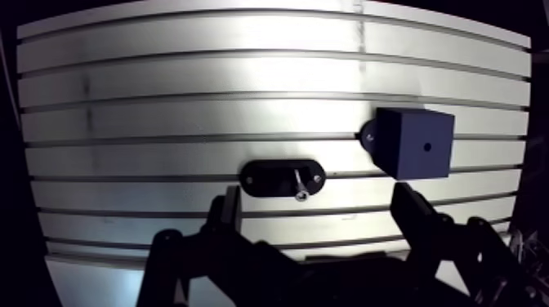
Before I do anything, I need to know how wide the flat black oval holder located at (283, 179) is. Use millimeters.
45 mm
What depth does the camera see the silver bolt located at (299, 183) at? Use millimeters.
363 mm
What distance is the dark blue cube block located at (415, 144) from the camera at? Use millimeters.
313 mm
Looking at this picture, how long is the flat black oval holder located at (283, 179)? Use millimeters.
105 mm
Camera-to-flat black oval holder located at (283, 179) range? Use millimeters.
368 mm
